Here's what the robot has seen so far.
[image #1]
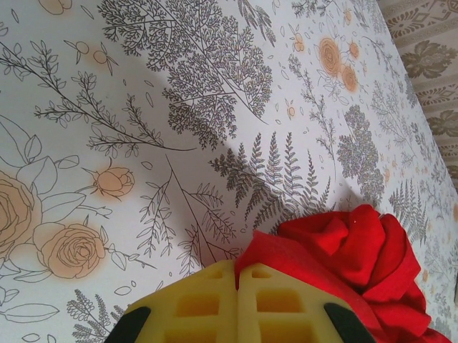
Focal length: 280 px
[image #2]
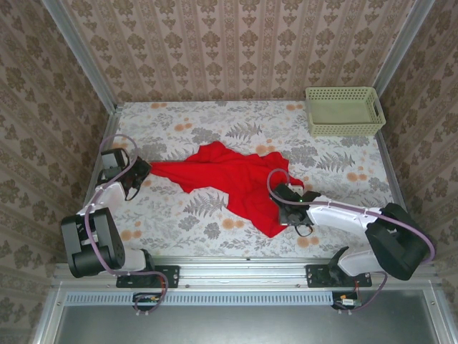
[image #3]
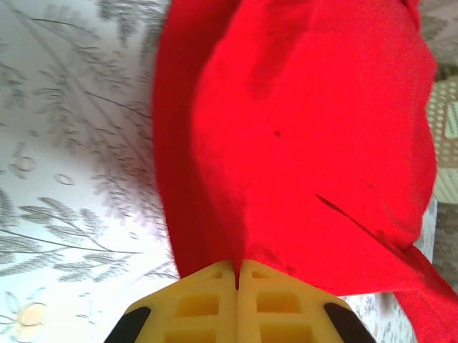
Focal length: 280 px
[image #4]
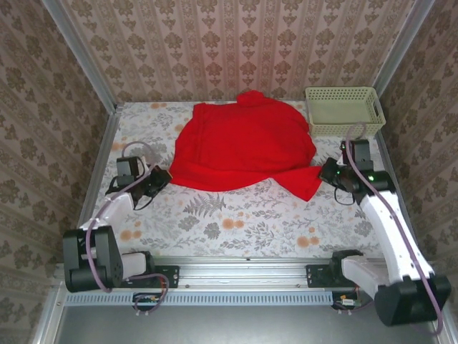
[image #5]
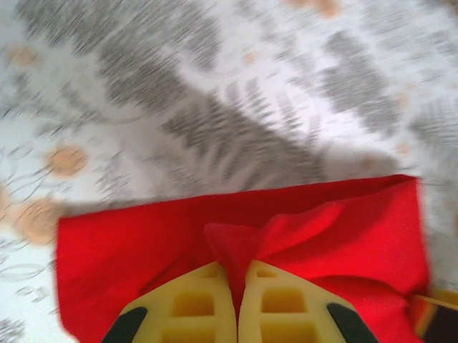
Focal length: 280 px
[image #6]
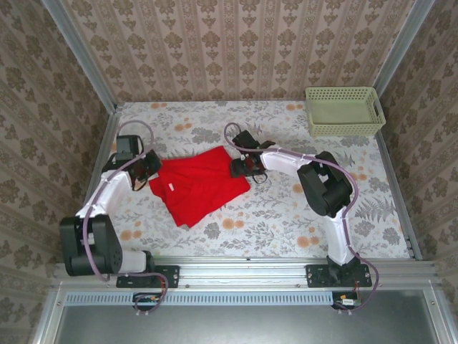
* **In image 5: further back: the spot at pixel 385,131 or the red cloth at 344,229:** The spot at pixel 385,131
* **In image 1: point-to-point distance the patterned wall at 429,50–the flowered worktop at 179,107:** 41.8cm
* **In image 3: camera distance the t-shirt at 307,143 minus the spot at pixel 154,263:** 8.9cm
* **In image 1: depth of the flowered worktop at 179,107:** 17.7cm
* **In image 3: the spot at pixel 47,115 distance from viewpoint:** 12.6cm
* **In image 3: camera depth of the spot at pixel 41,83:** 12.4cm
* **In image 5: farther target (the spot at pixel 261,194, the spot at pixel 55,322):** The spot at pixel 261,194
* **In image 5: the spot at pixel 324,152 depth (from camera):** 26.5cm
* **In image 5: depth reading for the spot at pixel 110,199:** 18.3cm
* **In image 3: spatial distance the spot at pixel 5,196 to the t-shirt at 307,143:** 21.7cm
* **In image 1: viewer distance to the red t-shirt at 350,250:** 22.7cm
